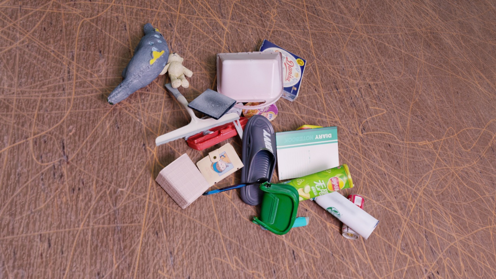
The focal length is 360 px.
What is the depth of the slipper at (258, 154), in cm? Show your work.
Edge pixels: (261, 115), (257, 205)
Actual size across the line of sight ≈ 26.0 cm
Apparent size = √((261 - 257)² + (205 - 115)²) = 90 px
Distance from the camera = focal length × actual size / apparent size = 360 × 26.0 / 90 = 104.0 cm
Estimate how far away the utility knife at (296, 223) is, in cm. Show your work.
Edge pixels: (260, 227), (309, 220)
Actual size across the line of sight ≈ 14.4 cm
Apparent size = √((309 - 260)² + (227 - 220)²) = 49 px
Distance from the camera = focal length × actual size / apparent size = 360 × 14.4 / 49 = 105.8 cm
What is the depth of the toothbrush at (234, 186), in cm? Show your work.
Edge pixels: (203, 194), (267, 179)
Actual size across the line of sight ≈ 18.4 cm
Apparent size = √((267 - 203)² + (194 - 179)²) = 66 px
Distance from the camera = focal length × actual size / apparent size = 360 × 18.4 / 66 = 100.4 cm
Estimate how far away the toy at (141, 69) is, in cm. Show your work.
Edge pixels: (151, 24), (110, 104)
Actual size across the line of sight ≈ 26.4 cm
Apparent size = √((151 - 110)² + (104 - 24)²) = 90 px
Distance from the camera = focal length × actual size / apparent size = 360 × 26.4 / 90 = 105.6 cm
